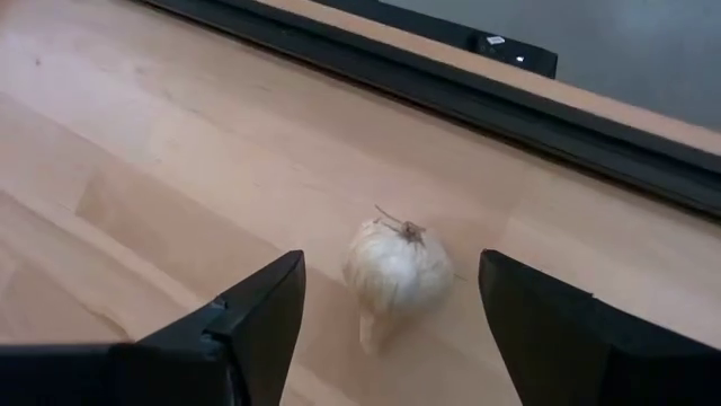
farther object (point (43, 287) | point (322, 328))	point (43, 287)
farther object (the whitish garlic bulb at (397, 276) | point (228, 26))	point (228, 26)
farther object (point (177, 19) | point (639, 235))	point (177, 19)
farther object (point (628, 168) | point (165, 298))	point (165, 298)
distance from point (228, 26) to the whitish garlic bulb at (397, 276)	17.5 cm
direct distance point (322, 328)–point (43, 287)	20.4 cm
